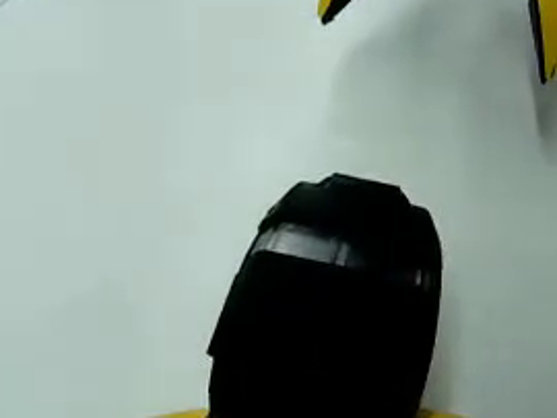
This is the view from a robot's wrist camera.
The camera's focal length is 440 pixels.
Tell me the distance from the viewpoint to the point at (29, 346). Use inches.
Maybe 6.5 in.
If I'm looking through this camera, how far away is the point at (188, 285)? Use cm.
17.8 cm from the camera.
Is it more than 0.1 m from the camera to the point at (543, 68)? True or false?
true
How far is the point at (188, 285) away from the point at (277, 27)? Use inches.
I'd say 7.3 in.
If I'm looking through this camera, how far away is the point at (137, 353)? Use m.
0.163 m or so.
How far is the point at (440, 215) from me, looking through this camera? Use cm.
18.9 cm or so.
